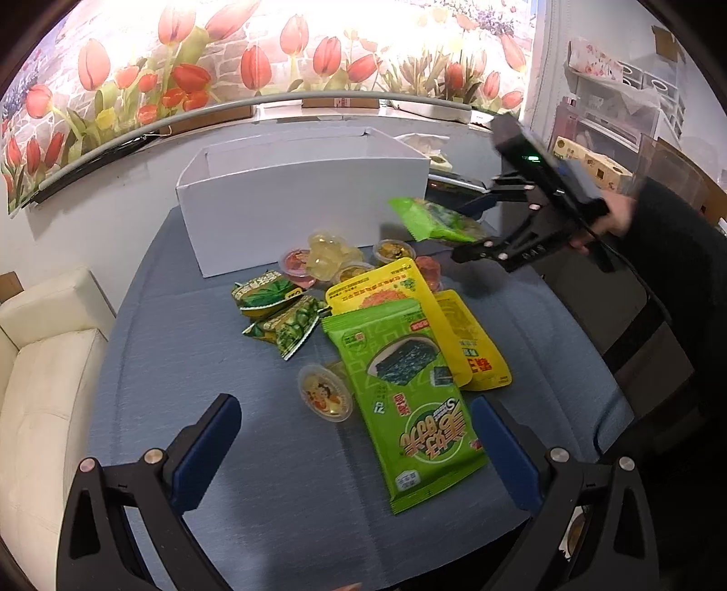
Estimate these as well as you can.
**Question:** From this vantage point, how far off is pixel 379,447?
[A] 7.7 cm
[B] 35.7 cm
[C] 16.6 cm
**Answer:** C

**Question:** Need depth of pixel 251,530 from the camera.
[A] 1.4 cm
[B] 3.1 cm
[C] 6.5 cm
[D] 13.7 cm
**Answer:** D

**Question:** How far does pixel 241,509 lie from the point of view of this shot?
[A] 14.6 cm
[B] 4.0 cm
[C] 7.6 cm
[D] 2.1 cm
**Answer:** A

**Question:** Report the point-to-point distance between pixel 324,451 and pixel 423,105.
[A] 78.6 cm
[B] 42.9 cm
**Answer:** A

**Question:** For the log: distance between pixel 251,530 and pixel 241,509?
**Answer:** 1.7 cm.

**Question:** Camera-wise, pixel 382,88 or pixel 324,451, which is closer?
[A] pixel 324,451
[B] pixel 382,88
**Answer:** A

